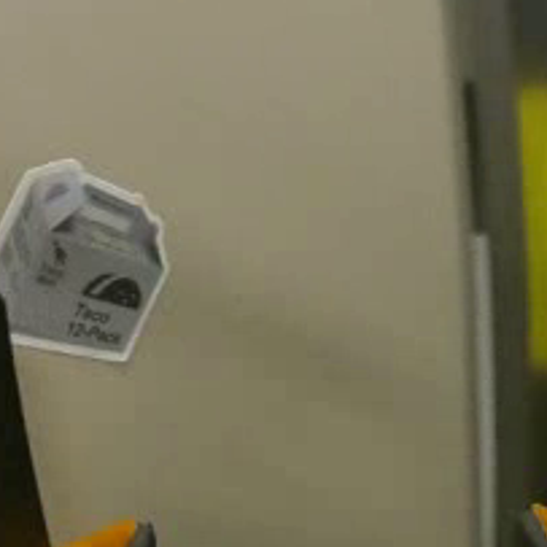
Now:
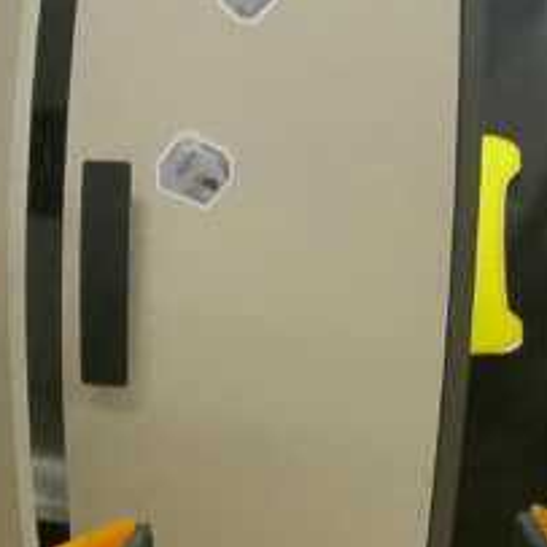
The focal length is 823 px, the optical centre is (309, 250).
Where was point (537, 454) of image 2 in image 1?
out of view
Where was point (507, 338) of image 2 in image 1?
out of view
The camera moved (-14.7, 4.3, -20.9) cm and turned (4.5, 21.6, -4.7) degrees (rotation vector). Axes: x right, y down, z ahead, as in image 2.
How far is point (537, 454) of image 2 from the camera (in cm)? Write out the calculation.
In image 1: out of view, so can't triangulate
Depth ≈ 114.5 cm
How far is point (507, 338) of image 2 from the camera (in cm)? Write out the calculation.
In image 1: out of view, so can't triangulate
Depth ≈ 112.9 cm
